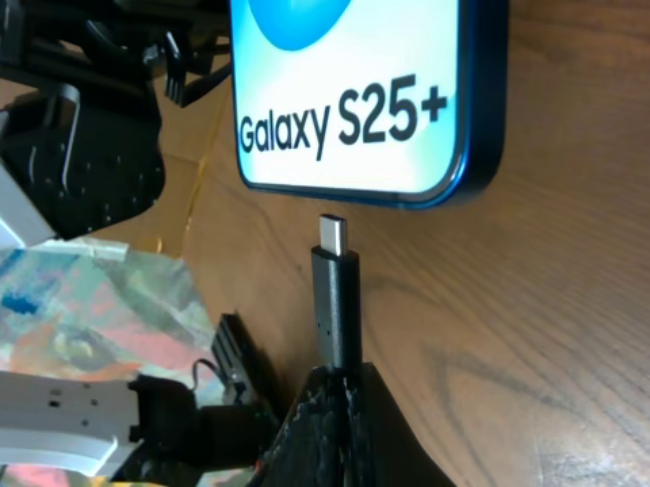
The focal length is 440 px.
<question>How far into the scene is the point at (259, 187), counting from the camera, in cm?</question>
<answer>Approximately 10.4 centimetres</answer>
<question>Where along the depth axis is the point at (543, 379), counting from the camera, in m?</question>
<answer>Approximately 0.248 metres</answer>
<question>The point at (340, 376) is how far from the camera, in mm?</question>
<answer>Approximately 90 millimetres</answer>
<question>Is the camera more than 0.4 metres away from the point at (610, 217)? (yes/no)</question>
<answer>No</answer>
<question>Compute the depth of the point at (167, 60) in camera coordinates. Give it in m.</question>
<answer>Approximately 0.158 metres</answer>
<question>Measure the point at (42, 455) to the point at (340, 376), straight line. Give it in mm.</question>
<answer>Approximately 346 millimetres</answer>
